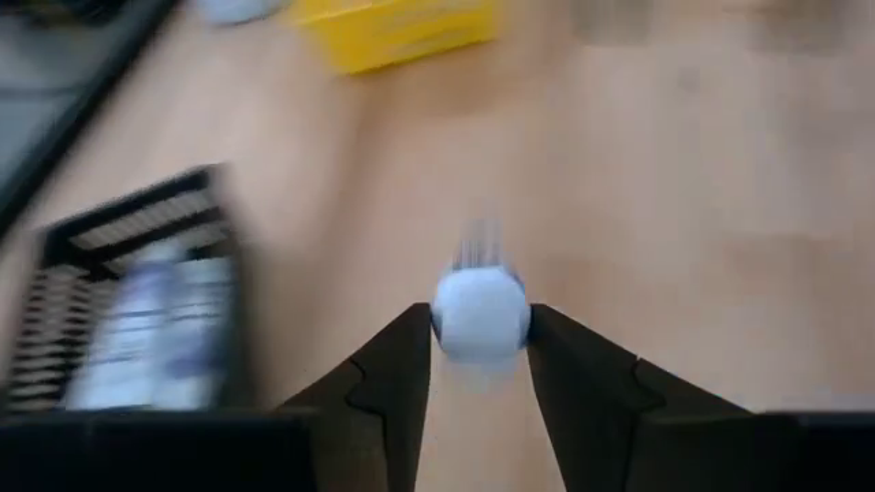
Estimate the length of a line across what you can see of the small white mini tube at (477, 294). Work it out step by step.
True size ≈ 2.2 cm
Endpoints: (431, 306), (522, 283)
Size in pixels = √((522 - 431)² + (306 - 283)²) = 94 px
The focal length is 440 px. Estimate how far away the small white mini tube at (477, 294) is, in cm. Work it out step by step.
Distance from the camera = focal length · true size / size in pixels = 440 · 2.2 / 94 = 10.3 cm
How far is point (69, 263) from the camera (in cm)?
25.3
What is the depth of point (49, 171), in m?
0.356
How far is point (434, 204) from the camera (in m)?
0.270
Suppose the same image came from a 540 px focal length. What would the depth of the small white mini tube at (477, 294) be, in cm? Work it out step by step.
Distance from the camera = focal length · true size / size in pixels = 540 · 2.2 / 94 = 12.6 cm
